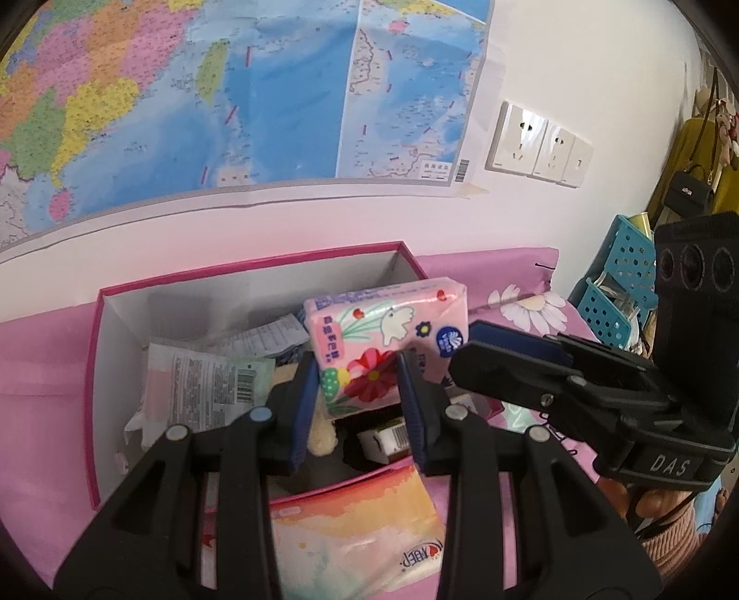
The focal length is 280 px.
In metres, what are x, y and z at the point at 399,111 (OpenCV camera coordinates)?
(0.036, -0.157, 0.214)

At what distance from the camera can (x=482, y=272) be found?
38.2 centimetres

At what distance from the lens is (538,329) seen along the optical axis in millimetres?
354

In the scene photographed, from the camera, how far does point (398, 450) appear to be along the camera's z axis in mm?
147

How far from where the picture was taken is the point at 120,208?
0.580 feet

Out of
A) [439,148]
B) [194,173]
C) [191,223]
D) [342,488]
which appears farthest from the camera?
[439,148]

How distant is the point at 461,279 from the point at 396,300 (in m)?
0.28

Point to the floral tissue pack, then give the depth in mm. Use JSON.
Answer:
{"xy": [383, 341], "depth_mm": 116}

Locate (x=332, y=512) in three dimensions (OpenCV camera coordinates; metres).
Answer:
(-0.016, 0.141, 0.138)

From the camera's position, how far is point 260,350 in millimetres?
198

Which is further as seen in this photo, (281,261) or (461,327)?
(281,261)

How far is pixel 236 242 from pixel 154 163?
0.11 meters

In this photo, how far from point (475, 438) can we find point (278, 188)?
233 mm

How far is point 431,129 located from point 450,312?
0.659 ft

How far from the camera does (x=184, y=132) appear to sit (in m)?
0.16

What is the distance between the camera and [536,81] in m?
0.21

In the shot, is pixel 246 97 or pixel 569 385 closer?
pixel 569 385

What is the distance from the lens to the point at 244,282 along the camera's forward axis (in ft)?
0.74
